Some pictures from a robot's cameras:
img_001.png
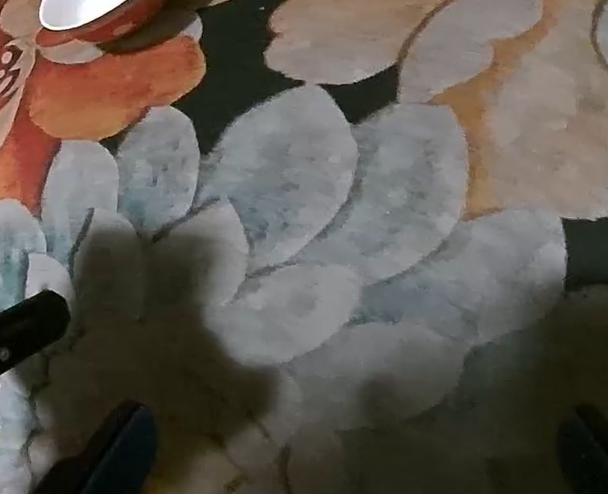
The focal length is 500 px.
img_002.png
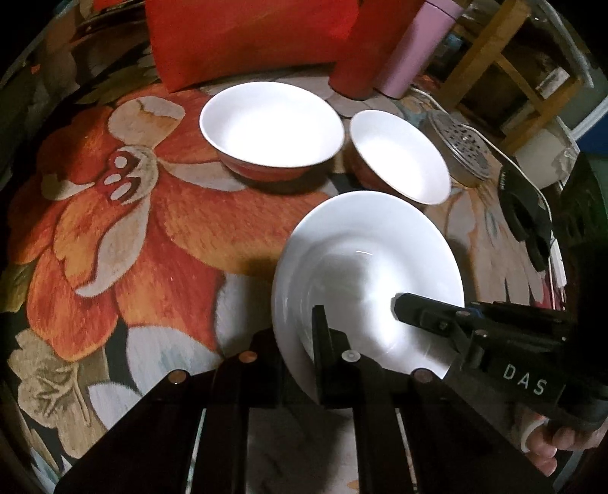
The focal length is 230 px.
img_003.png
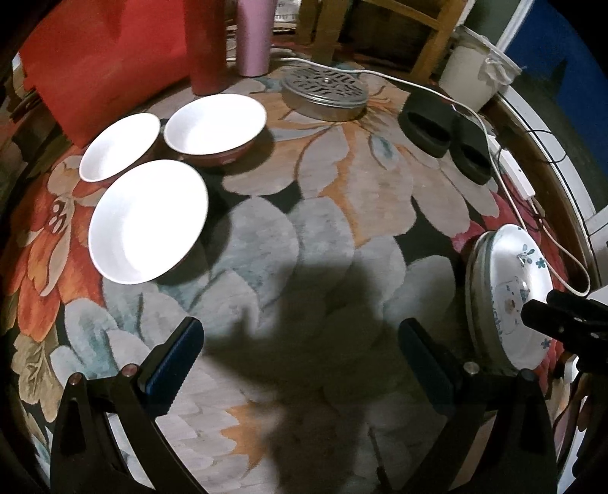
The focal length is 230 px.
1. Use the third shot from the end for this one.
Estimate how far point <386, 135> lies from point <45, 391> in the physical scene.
0.236 meters.
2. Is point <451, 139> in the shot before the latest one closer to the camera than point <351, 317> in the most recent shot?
No.
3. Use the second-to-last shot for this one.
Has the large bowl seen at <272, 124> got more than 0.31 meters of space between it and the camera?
No.
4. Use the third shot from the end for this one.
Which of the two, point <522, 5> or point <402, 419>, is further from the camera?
Point <522, 5>.
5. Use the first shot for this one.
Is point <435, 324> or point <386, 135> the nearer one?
Point <435, 324>.
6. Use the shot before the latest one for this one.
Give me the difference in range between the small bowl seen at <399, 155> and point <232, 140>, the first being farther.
0.040 meters.
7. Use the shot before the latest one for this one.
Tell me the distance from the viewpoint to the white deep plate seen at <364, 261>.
0.138 meters.
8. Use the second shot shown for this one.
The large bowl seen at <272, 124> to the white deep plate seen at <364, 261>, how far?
0.143 meters.
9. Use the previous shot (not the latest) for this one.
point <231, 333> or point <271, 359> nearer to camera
Point <271, 359>.
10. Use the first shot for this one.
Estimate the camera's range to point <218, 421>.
0.220 meters.
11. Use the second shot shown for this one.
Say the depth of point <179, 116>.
0.189 meters.
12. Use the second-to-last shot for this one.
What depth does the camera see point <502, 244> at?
0.264 meters.
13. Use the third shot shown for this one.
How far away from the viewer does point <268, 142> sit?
0.260 meters.
